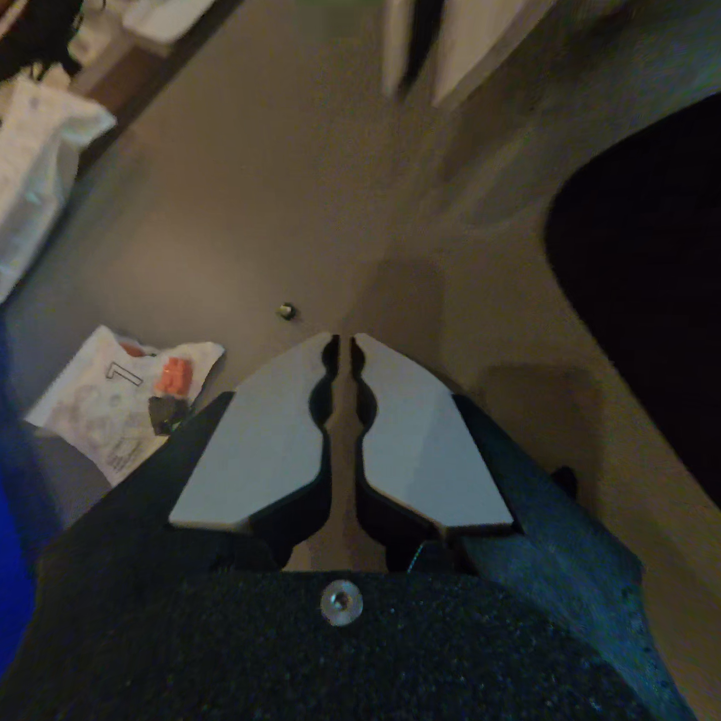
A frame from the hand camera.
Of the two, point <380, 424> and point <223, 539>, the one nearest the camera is point <223, 539>.
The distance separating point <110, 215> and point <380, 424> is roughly thirty-four centimetres.
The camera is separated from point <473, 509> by seven centimetres.
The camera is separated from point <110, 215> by thirty centimetres.
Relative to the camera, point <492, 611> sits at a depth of five centimetres.
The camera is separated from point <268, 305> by twenty-one centimetres.
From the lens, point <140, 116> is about thirty-four centimetres away.
